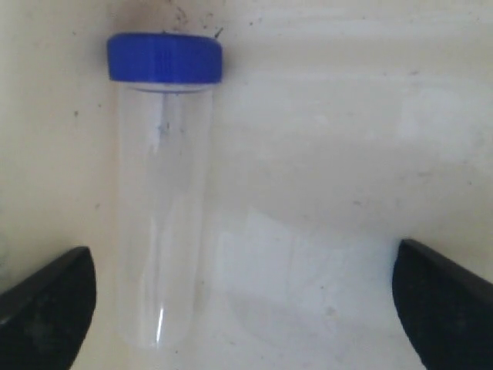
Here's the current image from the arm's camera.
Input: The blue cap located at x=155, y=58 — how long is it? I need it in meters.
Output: Approx. 0.031 m.
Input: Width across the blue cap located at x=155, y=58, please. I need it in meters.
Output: Approx. 0.012 m.
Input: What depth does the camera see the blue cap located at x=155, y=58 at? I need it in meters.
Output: Approx. 0.097 m.
